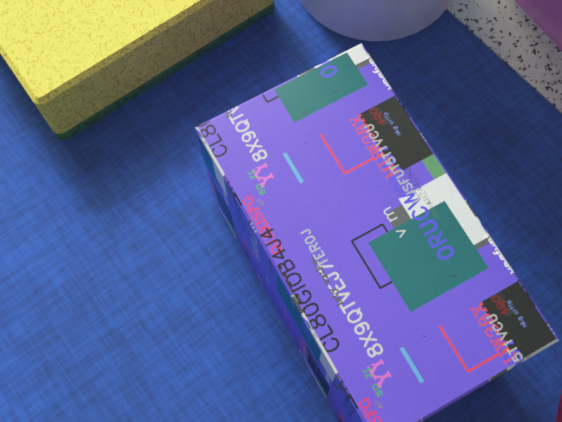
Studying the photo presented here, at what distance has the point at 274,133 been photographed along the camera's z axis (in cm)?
26.7

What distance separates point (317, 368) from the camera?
0.928 feet

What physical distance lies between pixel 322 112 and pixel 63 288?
131 mm

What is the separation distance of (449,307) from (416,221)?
29 mm

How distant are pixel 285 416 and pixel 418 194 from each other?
10.5cm

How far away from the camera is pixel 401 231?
0.839 feet

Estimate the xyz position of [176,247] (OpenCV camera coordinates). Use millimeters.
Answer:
(-42, 15, 330)

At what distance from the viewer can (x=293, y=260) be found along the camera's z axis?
0.25 meters

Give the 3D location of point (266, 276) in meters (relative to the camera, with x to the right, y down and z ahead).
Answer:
(-0.005, 0.023, 0.292)

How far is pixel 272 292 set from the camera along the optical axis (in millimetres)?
299

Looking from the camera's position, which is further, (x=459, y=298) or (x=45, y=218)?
(x=45, y=218)

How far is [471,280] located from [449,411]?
0.08m

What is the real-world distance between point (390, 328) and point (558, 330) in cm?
10.4

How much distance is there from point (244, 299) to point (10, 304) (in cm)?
9.3

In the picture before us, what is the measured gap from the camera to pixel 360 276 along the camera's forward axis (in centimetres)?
25.1

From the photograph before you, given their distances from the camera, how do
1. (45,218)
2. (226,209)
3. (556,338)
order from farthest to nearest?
(45,218)
(226,209)
(556,338)

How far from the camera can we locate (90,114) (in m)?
0.34

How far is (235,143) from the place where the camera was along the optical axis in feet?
0.87

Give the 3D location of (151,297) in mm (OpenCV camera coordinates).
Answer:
(-51, 34, 324)

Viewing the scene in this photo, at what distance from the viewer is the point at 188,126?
13.66 inches

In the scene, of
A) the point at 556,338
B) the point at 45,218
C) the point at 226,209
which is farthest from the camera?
the point at 45,218

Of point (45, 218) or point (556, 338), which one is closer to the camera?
point (556, 338)

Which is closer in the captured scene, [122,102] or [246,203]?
[246,203]
